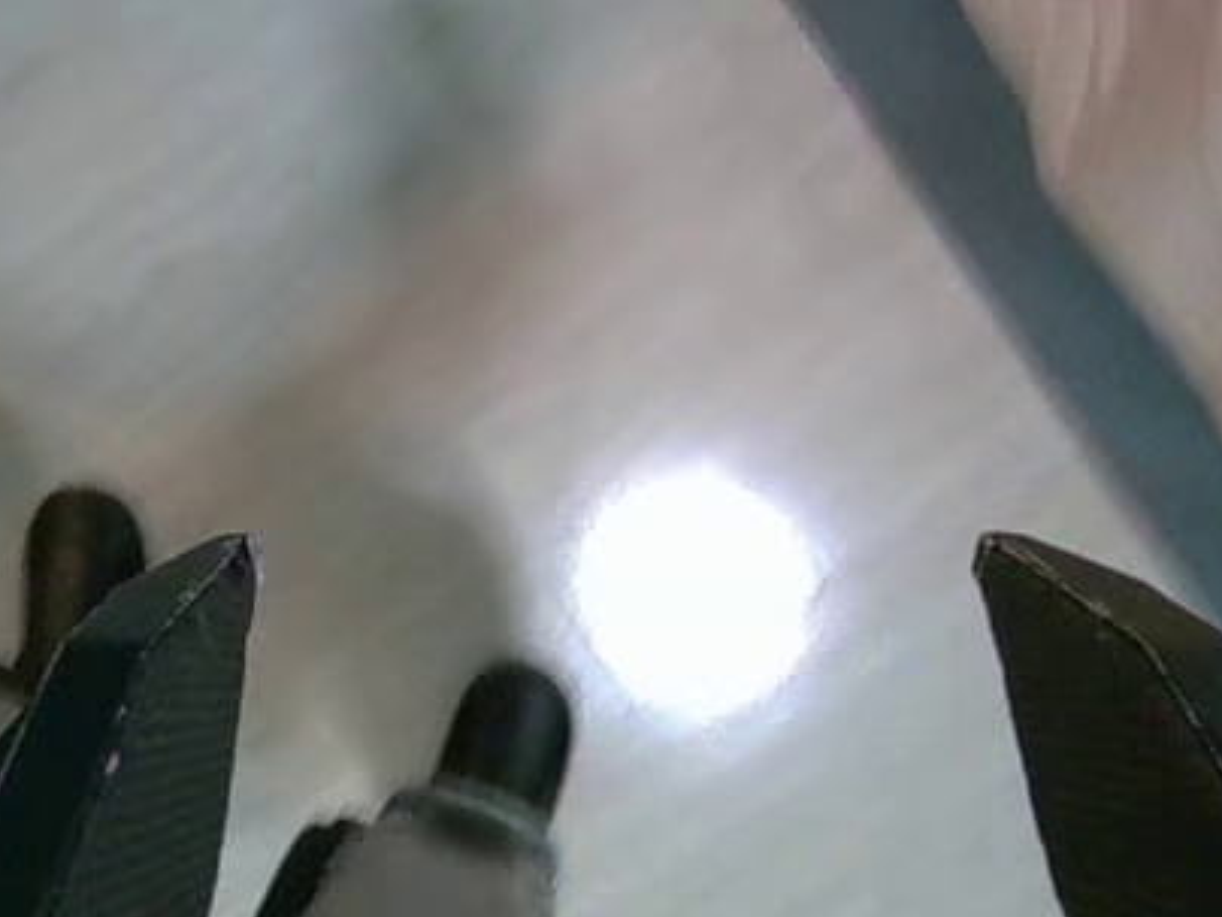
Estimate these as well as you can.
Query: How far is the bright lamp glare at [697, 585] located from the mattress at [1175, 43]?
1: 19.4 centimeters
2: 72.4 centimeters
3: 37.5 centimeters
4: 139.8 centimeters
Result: 3
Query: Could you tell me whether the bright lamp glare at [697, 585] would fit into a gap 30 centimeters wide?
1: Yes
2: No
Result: 1
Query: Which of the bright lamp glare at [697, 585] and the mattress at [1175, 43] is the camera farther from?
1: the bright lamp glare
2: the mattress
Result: 1
